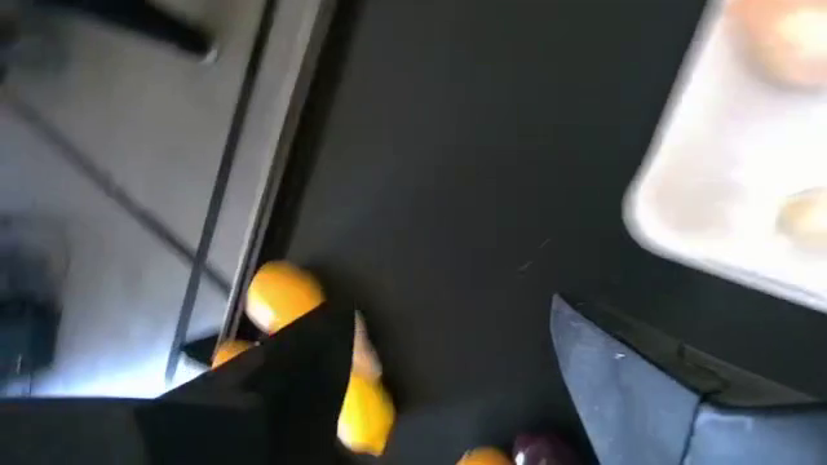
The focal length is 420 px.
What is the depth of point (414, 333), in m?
0.352
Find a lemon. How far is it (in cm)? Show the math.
Pixel: (283, 296)
Edges: (246, 314), (309, 274)
Apparent size = √((309 - 246)² + (314 - 274)²) = 75 px
Physical size ≈ 6.5 cm
Distance = focal length × physical size / apparent size = 420 × 6.5 / 75 = 36.4 cm
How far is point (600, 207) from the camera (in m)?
0.279
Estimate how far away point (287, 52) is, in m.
0.413
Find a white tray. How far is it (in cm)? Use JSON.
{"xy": [699, 221], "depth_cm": 24.6}
